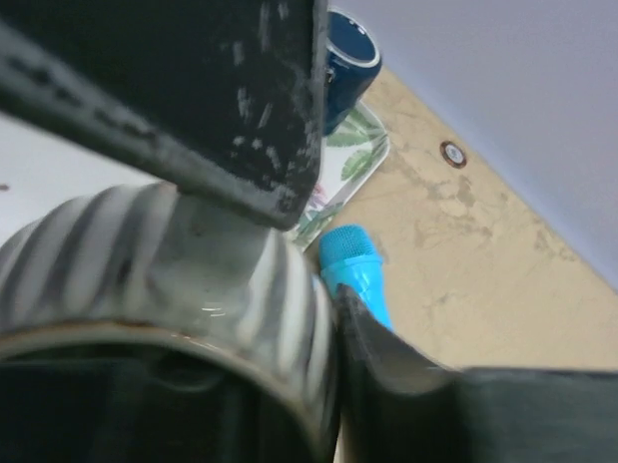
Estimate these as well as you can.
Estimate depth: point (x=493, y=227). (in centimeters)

50.7cm

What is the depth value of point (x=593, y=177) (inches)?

21.3in

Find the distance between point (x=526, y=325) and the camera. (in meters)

0.452m

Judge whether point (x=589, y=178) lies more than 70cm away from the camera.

no

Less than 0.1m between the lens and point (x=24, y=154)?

no

